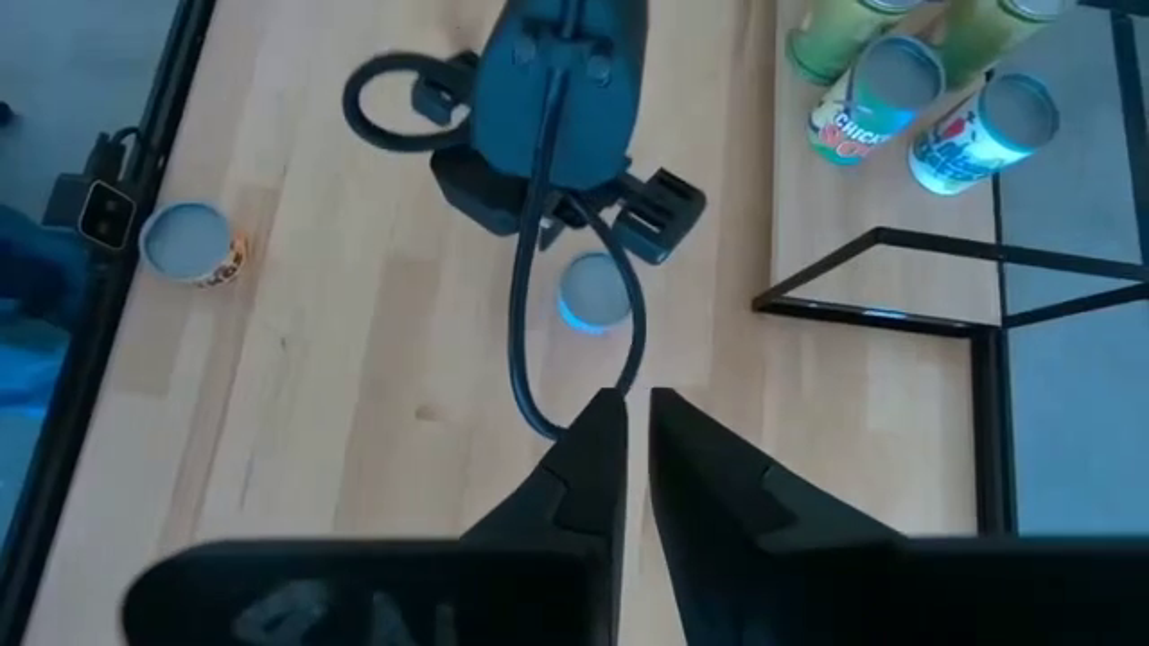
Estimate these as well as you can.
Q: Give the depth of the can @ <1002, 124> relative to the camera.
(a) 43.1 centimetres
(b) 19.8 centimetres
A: (a) 43.1 centimetres
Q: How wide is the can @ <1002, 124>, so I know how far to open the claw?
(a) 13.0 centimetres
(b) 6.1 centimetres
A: (b) 6.1 centimetres
